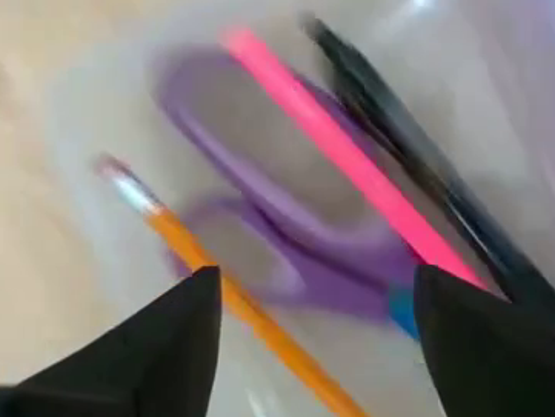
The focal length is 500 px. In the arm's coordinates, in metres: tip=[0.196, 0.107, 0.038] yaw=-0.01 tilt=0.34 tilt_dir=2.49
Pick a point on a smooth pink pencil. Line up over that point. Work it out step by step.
Smooth pink pencil: pixel (351, 168)
Going straight down, the gripper lands at: (341, 241)
Error right in the image ~ 0.003 m
Error up in the image ~ 0.022 m
Image right, in the arm's axes = (cos(yaw), sin(yaw)) = (cos(-0.01), sin(-0.01)) = (1.000, -0.010)
Image up, in the arm's axes = (-sin(yaw), cos(yaw)) = (0.010, 1.000)
Move = error right * image right + error up * image up = 0.003 * (1.000, -0.010) + 0.022 * (0.010, 1.000) = (0.003, 0.022) m
New position = tip + move = (0.196, 0.107) + (0.003, 0.022) = (0.199, 0.129) m
Distance to move = sqrt(0.003**2 + 0.022**2) = 0.022 m
Lined up already (within 0.02 m)? 0.022 >= 0.02, so no
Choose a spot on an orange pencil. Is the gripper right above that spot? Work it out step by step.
Orange pencil: pixel (237, 311)
Going straight down, the gripper lands at: (341, 241)
Error right in the image ~ -0.035 m
Error up in the image ~ -0.027 m
Image right, in the arm's axes = (cos(yaw), sin(yaw)) = (cos(-0.01), sin(-0.01)) = (1.000, -0.010)
Image up, in the arm's axes = (-sin(yaw), cos(yaw)) = (0.010, 1.000)
Move = error right * image right + error up * image up = -0.035 * (1.000, -0.010) + (-0.027) * (0.010, 1.000) = (-0.035, -0.027) m
New position = tip + move = (0.196, 0.107) + (-0.035, -0.027) = (0.161, 0.080) m
Distance to move = sqrt((-0.035)**2 + (-0.027)**2) = 0.044 m
Lined up (within 0.02 m)? 0.044 >= 0.02, so no
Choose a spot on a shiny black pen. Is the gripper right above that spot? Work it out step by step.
Shiny black pen: pixel (420, 174)
Going straight down, the gripper lands at: (341, 241)
Error right in the image ~ 0.022 m
Error up in the image ~ 0.020 m
Image right, in the arm's axes = (cos(yaw), sin(yaw)) = (cos(-0.01), sin(-0.01)) = (1.000, -0.010)
Image up, in the arm's axes = (-sin(yaw), cos(yaw)) = (0.010, 1.000)
Move = error right * image right + error up * image up = 0.022 * (1.000, -0.010) + 0.020 * (0.010, 1.000) = (0.022, 0.020) m
New position = tip + move = (0.196, 0.107) + (0.022, 0.020) = (0.218, 0.127) m
Distance to move = sqrt(0.022**2 + 0.020**2) = 0.030 m
Lined up (within 0.02 m)? 0.030 >= 0.02, so no
